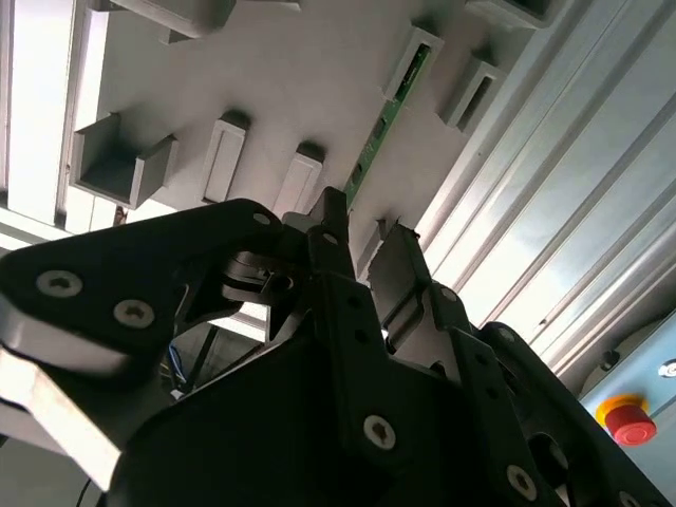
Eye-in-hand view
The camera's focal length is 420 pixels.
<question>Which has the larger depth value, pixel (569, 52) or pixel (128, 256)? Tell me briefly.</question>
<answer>Pixel (569, 52) is further away.</answer>
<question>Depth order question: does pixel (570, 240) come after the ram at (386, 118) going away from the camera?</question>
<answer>Yes.</answer>
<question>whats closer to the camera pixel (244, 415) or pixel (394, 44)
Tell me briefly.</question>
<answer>Closer: pixel (244, 415)</answer>
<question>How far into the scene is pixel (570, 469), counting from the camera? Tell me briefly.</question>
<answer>Approximately 3.6 inches.</answer>
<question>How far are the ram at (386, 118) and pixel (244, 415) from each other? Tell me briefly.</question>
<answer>Around 7.7 inches.</answer>
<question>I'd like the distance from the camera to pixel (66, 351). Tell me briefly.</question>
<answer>About 2.5 inches from the camera.</answer>
